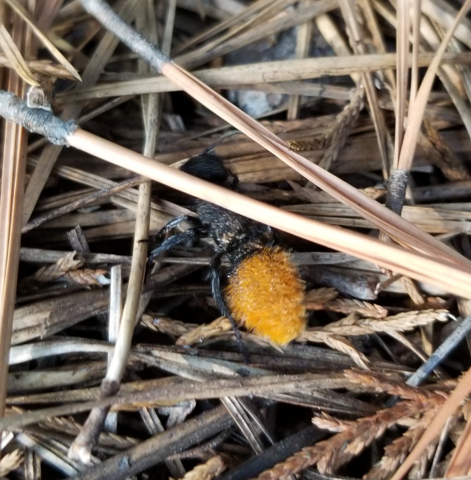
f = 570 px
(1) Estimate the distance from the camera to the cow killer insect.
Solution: Close to 5 cm.
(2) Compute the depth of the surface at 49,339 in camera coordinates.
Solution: It's about 4 cm away.
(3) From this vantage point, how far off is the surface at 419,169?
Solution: Roughly 5 cm.
